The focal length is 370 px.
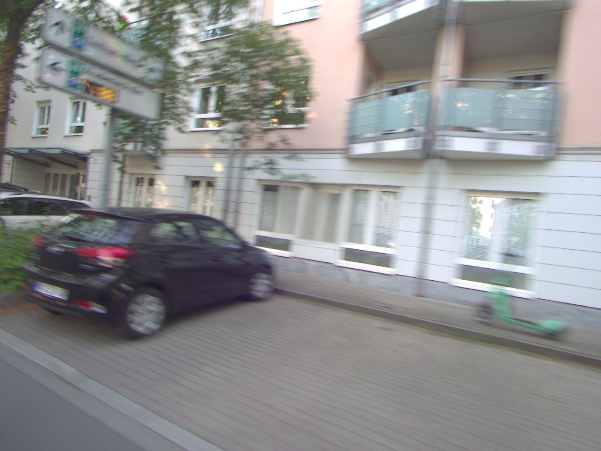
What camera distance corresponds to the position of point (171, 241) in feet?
17.3

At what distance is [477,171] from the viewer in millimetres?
7824

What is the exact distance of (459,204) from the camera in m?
7.96

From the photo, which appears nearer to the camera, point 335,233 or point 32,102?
point 335,233

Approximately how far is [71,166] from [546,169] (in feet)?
61.8

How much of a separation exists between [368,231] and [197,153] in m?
6.20

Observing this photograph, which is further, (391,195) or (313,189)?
(313,189)

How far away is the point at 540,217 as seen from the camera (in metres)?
7.36

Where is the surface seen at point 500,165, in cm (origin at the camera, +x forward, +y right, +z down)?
(763, 410, -118)

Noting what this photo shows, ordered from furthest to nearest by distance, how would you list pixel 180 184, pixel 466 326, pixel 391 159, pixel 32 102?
1. pixel 32 102
2. pixel 180 184
3. pixel 391 159
4. pixel 466 326

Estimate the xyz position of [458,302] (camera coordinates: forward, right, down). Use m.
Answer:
(7.78, 3.32, 1.56)

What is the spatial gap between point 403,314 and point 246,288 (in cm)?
266

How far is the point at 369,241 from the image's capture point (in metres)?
9.10

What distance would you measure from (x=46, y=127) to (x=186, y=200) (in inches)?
396

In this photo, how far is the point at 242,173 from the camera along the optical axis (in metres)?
10.9

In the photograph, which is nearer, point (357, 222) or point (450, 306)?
point (450, 306)

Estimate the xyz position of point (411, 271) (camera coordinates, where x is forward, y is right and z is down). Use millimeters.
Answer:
(8389, 2528, 1000)

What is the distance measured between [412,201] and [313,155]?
2882 millimetres

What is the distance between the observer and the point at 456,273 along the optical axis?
315 inches

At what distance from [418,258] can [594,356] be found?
378 cm

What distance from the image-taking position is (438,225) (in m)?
8.15

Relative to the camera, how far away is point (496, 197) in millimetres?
7782

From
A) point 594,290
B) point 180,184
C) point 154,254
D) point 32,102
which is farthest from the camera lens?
point 32,102
